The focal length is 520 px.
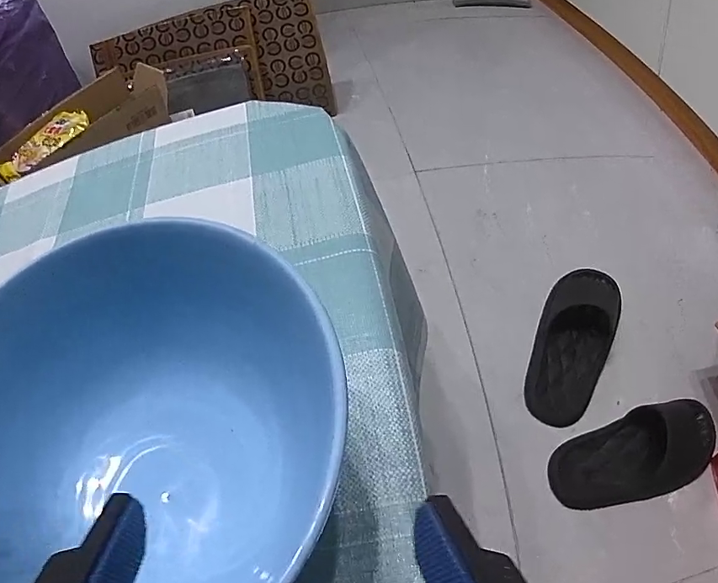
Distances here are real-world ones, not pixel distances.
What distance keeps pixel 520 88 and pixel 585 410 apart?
86.3 cm

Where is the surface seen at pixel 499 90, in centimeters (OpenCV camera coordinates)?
(36.2, -51.0, 120.0)

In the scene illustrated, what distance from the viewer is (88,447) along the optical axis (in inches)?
7.81

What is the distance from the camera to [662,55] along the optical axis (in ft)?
3.37

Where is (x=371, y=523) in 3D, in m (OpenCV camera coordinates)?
(0.007, 0.089, 0.187)

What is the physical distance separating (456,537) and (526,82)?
1.34 metres

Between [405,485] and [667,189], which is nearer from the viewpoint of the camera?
[405,485]

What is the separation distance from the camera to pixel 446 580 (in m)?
0.09

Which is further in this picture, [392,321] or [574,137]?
[574,137]

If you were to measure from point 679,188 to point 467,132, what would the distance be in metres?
0.48

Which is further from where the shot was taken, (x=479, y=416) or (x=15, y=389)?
(x=479, y=416)

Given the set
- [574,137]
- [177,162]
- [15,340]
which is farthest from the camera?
[574,137]

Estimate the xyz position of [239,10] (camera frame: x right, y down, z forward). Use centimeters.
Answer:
(-22.4, -60.8, 96.4)

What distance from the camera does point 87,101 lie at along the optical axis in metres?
0.85

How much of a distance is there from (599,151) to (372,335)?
100.4cm

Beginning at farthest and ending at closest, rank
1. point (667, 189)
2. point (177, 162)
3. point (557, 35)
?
point (557, 35) > point (667, 189) > point (177, 162)

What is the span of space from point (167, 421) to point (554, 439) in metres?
0.58

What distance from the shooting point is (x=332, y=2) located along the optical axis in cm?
161.2

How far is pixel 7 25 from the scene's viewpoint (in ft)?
2.23

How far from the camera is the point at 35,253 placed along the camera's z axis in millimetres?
321

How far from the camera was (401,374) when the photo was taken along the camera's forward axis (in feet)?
0.76

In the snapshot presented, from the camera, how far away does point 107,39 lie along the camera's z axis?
969mm

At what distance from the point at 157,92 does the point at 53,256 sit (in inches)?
29.54
